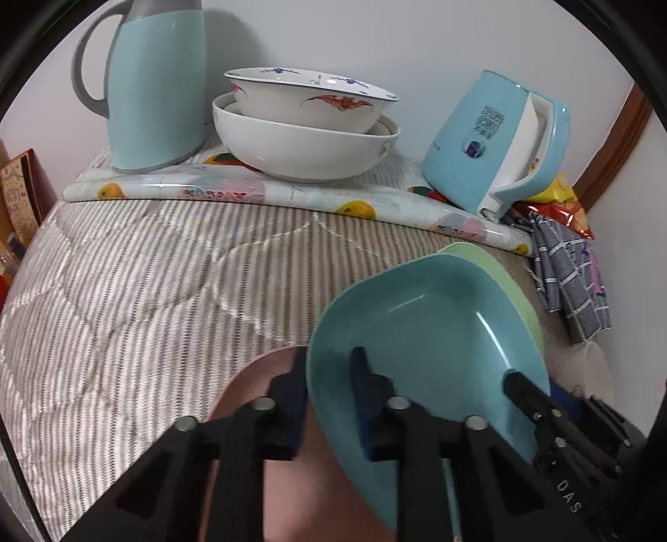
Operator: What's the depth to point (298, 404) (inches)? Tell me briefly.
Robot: From the lens, point (298, 404) is about 3.1 inches away.
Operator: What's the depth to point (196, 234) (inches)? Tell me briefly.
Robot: From the lens, point (196, 234) is about 7.3 inches away.
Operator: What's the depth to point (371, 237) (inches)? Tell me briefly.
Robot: From the lens, point (371, 237) is about 9.0 inches away.
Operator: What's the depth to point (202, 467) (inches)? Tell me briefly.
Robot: From the lens, point (202, 467) is about 2.2 inches away.
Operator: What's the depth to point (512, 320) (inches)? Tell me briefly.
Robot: From the lens, point (512, 320) is about 5.4 inches away.
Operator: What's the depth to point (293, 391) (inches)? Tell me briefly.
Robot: From the lens, point (293, 391) is about 3.3 inches away.
